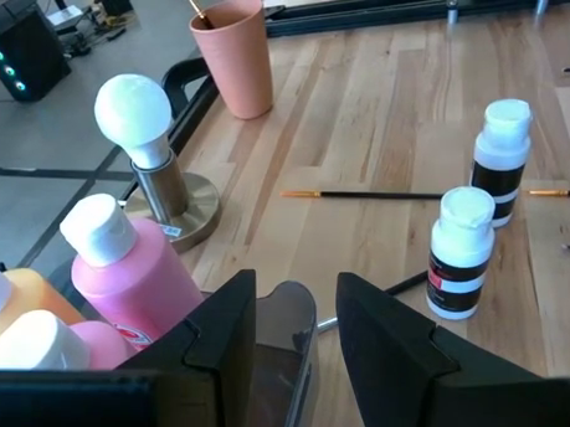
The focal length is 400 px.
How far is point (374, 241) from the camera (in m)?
0.338
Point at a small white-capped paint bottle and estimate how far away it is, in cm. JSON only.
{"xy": [462, 233], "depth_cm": 21.8}
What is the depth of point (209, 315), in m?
0.078
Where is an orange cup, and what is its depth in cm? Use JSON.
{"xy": [232, 44], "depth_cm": 43.6}
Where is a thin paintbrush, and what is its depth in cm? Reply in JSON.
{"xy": [311, 194], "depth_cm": 39.4}
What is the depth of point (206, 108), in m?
0.558
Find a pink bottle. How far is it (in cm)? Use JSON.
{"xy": [131, 278], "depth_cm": 18.3}
